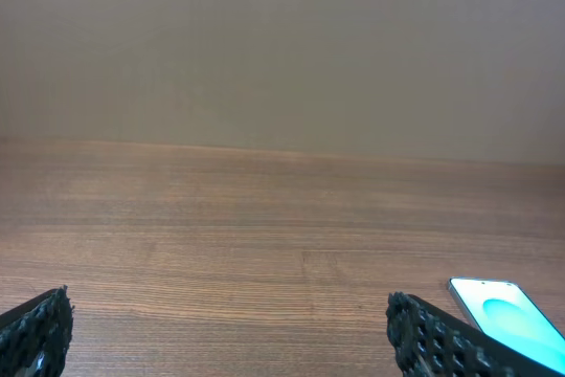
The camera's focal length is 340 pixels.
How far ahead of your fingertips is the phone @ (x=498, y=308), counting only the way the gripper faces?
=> 0.165 metres.
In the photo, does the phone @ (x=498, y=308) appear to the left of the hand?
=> No.
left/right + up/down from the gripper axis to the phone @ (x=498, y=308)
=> Right by 0.247 metres / down by 0.168 metres.
